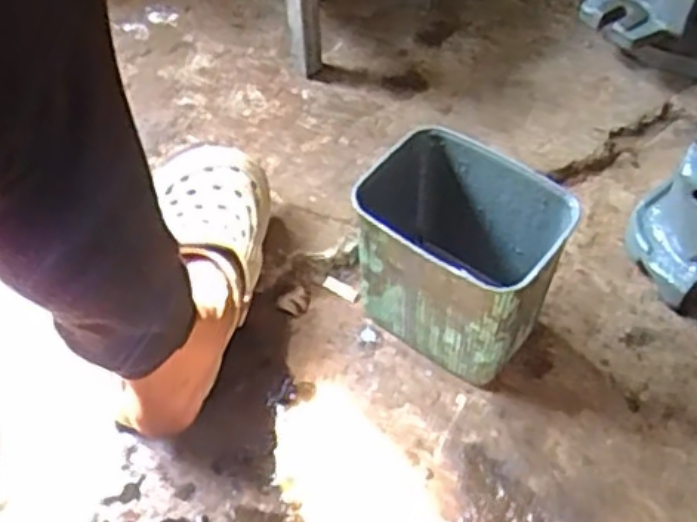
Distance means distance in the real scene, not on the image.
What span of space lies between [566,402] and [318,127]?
40.5 cm

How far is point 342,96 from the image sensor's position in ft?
3.15

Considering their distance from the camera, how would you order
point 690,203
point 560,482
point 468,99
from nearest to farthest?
point 560,482, point 690,203, point 468,99

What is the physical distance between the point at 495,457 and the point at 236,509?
21.8 cm

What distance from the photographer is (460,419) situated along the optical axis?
715 mm

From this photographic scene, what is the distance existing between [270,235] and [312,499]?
0.900ft

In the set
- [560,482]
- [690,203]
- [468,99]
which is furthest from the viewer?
[468,99]

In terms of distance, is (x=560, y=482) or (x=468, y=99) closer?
(x=560, y=482)

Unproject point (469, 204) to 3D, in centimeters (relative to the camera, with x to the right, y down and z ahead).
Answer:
(10.7, -5.0, 73.5)

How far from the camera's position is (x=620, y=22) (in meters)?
0.94

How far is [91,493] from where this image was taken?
677 mm

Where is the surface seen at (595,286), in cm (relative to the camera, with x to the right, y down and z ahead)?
(23.8, 2.4, 80.1)

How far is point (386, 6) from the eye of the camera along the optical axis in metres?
1.14

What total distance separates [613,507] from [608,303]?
204 millimetres

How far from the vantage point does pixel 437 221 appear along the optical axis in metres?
0.76

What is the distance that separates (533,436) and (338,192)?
0.32m

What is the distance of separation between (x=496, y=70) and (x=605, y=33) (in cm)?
13.0

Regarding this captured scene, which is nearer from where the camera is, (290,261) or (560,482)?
(560,482)

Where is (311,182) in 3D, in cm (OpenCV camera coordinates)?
(-3.9, -8.2, 87.7)

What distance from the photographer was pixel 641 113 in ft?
3.08

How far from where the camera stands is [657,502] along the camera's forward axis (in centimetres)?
67.0

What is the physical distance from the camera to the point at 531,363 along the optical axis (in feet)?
2.47

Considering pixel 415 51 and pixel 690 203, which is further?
pixel 415 51
